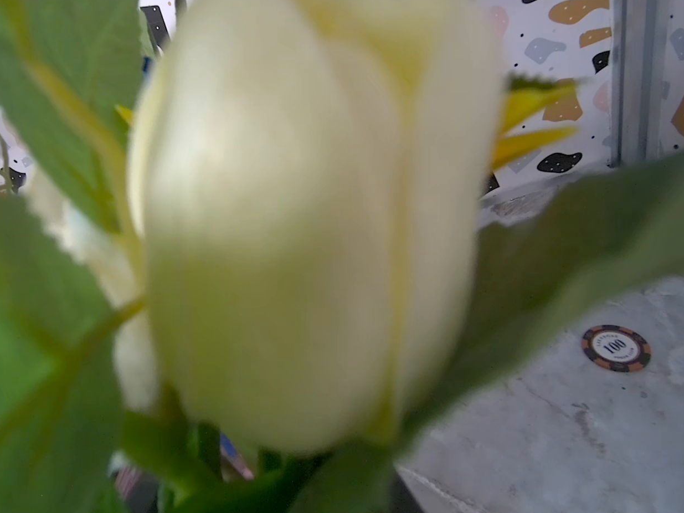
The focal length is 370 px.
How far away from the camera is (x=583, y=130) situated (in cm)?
50.0

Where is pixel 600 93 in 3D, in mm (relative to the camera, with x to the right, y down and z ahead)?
(285, -175, 478)

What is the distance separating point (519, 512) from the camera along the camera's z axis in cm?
28.2

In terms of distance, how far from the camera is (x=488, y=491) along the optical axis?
29.4 centimetres

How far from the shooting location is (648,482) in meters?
0.278

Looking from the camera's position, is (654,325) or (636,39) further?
(636,39)

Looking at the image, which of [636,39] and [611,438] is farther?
[636,39]

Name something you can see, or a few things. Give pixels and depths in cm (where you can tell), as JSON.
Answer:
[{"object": "white tulip", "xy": [298, 200]}, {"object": "poker chip", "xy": [616, 347], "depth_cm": 34.3}]

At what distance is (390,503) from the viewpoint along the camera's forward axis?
7.1cm

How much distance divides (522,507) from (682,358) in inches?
6.19

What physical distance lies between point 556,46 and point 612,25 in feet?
0.168

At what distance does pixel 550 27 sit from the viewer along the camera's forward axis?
1.433 ft

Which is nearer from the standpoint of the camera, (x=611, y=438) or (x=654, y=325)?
(x=611, y=438)

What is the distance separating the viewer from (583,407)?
12.52 inches

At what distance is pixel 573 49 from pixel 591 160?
0.433ft

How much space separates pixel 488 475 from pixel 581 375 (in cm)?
10.5

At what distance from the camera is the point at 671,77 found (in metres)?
0.438

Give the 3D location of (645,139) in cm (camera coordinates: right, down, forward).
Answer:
(33.1, -12.5, 48.5)
